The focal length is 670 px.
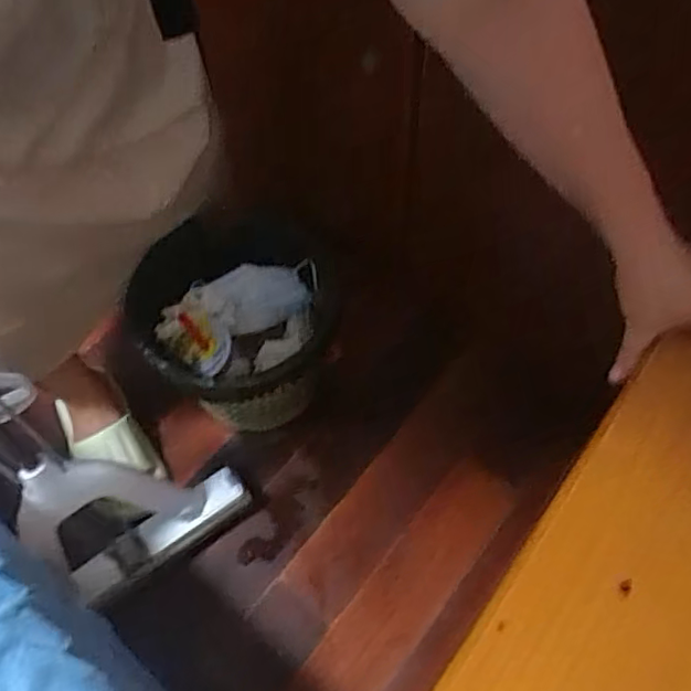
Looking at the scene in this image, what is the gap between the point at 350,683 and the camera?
36.13 inches

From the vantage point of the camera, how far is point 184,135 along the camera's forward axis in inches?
29.79

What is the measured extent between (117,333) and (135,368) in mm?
63

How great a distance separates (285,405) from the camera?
96.2 centimetres

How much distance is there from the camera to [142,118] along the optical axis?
687 millimetres

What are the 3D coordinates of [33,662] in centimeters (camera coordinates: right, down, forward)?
(-26.0, 26.4, 55.5)

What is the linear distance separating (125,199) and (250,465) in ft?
1.59

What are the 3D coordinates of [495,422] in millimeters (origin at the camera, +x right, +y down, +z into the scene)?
(196, 101, 876)

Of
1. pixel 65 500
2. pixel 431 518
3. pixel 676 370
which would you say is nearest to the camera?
pixel 676 370

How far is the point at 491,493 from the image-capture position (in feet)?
2.86

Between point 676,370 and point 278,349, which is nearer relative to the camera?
point 676,370

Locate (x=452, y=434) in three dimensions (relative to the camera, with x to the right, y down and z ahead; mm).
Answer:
(148, 123, 926)

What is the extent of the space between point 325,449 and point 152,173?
48.5 centimetres

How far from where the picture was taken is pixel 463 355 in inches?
35.92

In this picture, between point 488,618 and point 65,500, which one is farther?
point 65,500

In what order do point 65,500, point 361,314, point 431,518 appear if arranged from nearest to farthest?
point 65,500 → point 431,518 → point 361,314

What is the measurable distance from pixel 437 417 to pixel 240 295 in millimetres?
332

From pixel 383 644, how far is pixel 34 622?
0.50 m

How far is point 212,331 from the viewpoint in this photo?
2.858ft

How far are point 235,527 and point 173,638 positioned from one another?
0.699ft

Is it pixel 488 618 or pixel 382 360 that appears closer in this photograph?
pixel 488 618

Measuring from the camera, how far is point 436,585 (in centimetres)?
90.0

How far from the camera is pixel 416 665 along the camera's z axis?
885mm
